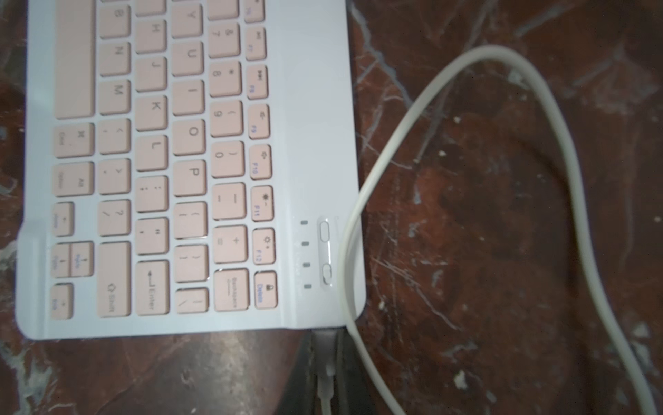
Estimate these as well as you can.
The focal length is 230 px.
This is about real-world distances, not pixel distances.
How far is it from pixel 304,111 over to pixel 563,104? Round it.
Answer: 0.11 m
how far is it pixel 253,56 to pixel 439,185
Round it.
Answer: 0.10 m
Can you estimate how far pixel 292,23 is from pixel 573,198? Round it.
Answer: 0.14 m
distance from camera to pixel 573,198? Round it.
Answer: 0.10 m
